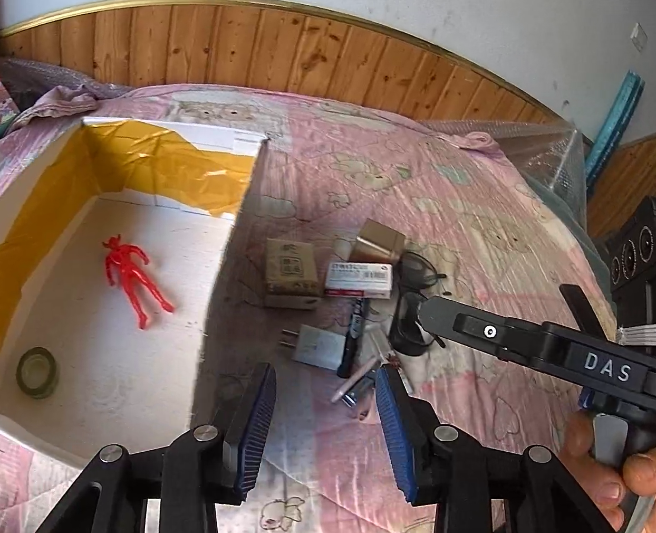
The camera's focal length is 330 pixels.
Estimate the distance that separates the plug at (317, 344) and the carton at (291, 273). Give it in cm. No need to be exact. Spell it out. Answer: Seven centimetres.
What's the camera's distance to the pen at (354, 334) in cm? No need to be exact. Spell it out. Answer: Thirty centimetres.
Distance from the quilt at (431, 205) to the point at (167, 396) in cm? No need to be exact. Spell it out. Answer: Forty-six centimetres.
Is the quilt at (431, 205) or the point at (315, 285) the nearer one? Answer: The point at (315, 285).
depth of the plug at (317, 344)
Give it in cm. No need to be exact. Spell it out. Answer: Twenty-nine centimetres.
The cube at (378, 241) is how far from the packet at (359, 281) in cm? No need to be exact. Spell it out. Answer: Five centimetres.
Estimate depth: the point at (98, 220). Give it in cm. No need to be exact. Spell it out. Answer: Thirty-one centimetres.
